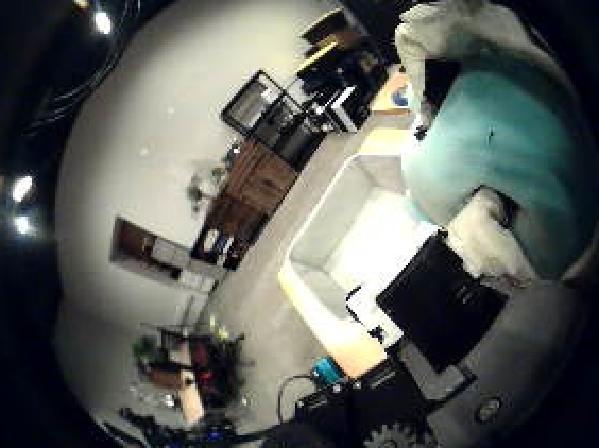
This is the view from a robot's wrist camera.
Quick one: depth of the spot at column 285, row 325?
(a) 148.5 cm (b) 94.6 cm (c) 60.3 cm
(a)
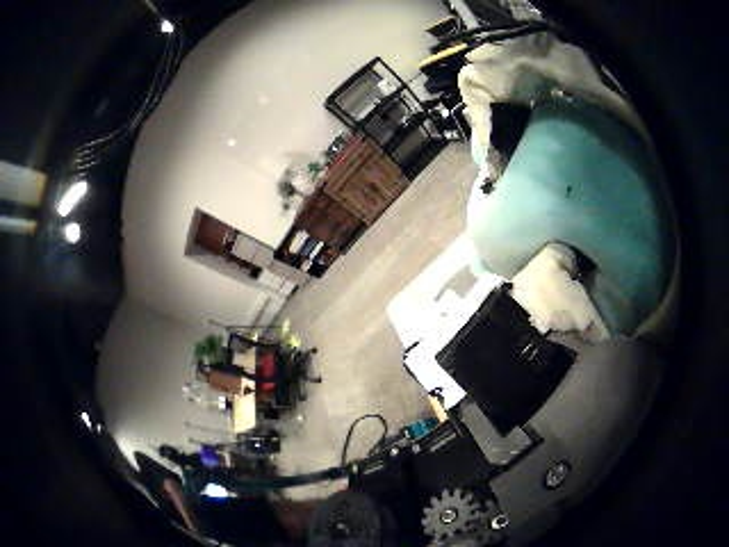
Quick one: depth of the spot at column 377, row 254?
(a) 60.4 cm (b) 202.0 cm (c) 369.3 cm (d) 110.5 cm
(b)
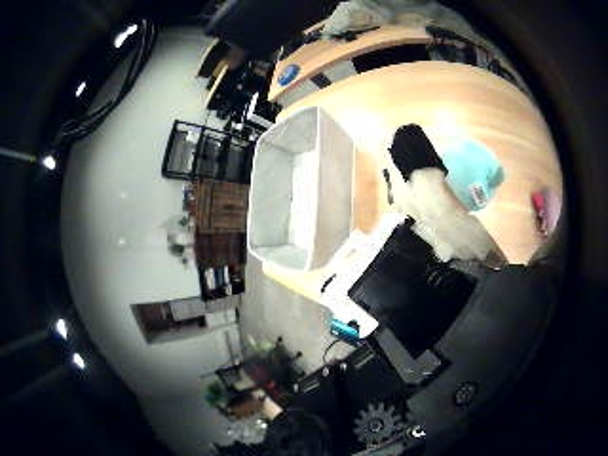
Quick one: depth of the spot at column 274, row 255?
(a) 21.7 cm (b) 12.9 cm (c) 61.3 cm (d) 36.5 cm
(d)
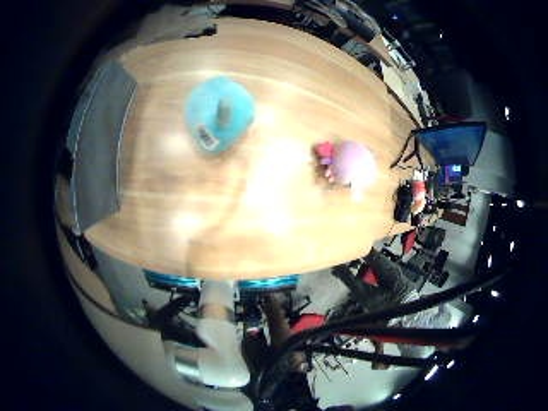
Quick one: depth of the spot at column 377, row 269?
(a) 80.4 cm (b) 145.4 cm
(a)
